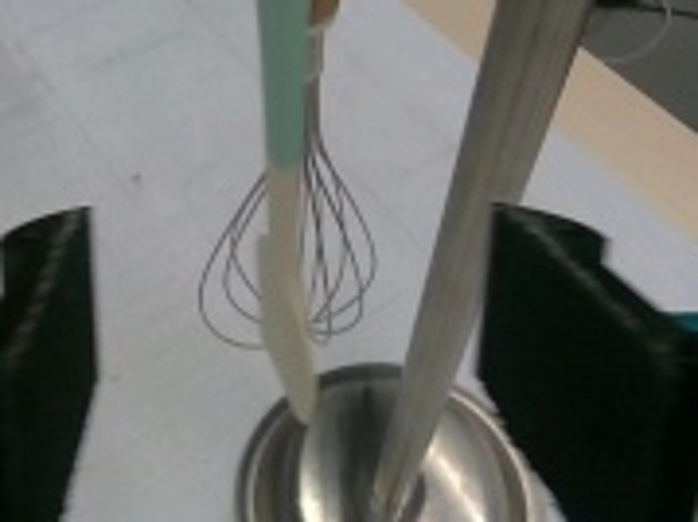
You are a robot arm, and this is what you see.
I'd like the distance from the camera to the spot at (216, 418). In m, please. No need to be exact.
The camera is 0.44 m from the spot at (216, 418).
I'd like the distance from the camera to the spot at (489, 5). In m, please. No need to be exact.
The camera is 0.65 m from the spot at (489, 5).
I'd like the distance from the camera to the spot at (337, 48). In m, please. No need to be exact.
The camera is 0.61 m from the spot at (337, 48).
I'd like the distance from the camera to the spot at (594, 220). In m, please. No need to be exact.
The camera is 0.53 m from the spot at (594, 220).
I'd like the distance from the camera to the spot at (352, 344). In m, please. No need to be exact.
The camera is 0.47 m from the spot at (352, 344).
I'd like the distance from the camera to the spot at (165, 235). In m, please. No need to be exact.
The camera is 0.51 m from the spot at (165, 235).
